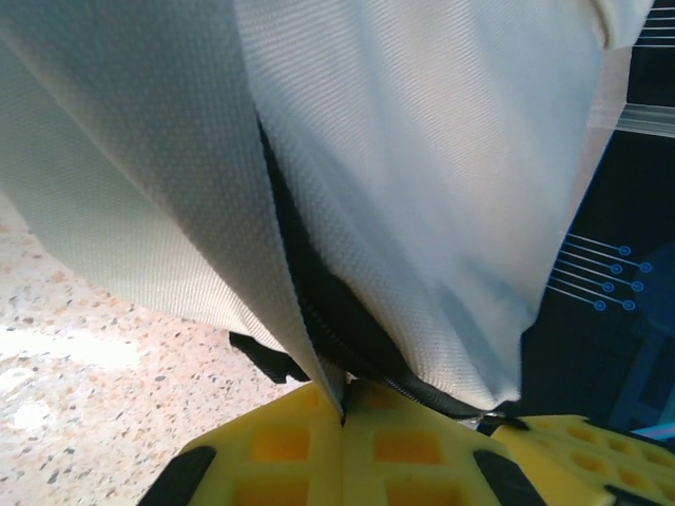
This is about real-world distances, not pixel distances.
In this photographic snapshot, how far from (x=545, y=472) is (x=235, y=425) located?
11.2 centimetres

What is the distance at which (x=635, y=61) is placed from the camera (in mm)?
677

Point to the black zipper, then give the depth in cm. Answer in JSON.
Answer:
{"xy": [316, 306], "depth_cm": 7.6}

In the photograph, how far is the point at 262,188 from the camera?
61mm

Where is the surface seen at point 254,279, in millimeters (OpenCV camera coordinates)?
(-13, 4, 66)

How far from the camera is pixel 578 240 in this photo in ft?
2.567

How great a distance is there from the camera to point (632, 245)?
735 millimetres

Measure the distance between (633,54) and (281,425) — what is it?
0.852m

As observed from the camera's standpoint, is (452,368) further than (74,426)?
No

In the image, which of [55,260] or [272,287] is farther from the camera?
[55,260]

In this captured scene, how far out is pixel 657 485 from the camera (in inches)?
5.00

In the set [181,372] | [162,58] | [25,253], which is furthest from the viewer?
[181,372]

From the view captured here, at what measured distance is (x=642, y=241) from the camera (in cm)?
72.7

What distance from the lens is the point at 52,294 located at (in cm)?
12.9

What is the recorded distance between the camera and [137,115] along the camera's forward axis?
5.6 cm

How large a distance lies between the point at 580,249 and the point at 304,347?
2.777 ft

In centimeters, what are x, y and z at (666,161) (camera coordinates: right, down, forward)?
(60.1, -16.6, 74.3)

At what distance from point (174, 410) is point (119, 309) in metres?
0.062
